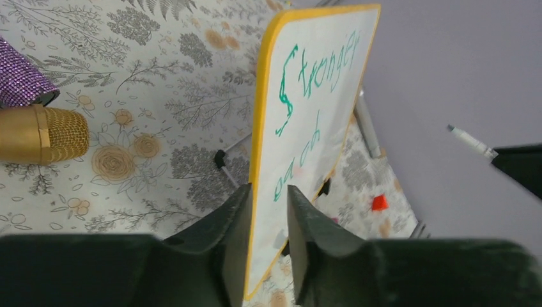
From the jaws, the board at pixel (317, 39) is off to the right as seen in the photo.
If the robot picked up the white marker at pixel (477, 145), it would carry it to the board at pixel (317, 39) by moving it to the left in the frame.
Looking at the image, the white marker at pixel (477, 145) is positioned relative to the board at pixel (317, 39) in this vertical direction: down.
